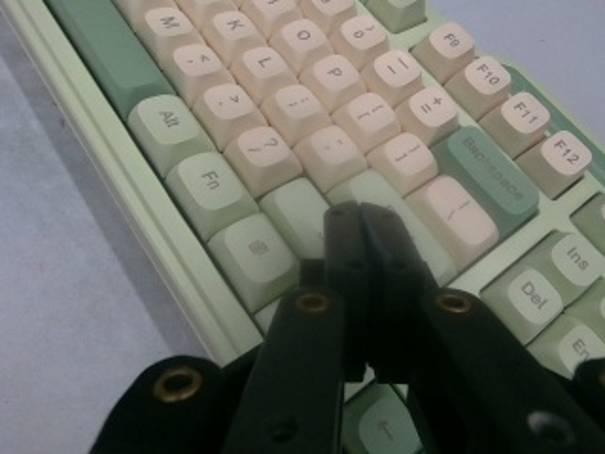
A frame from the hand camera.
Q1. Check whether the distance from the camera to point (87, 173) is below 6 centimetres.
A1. no

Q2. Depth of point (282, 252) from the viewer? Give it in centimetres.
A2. I'd estimate 10.7 centimetres.

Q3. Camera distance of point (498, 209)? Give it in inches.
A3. Around 4.8 inches.

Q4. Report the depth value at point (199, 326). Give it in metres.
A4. It's 0.108 metres away.

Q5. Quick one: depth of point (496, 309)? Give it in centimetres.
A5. Point (496, 309) sits about 11.3 centimetres away.

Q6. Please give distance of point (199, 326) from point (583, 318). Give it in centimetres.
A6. Roughly 10.6 centimetres.

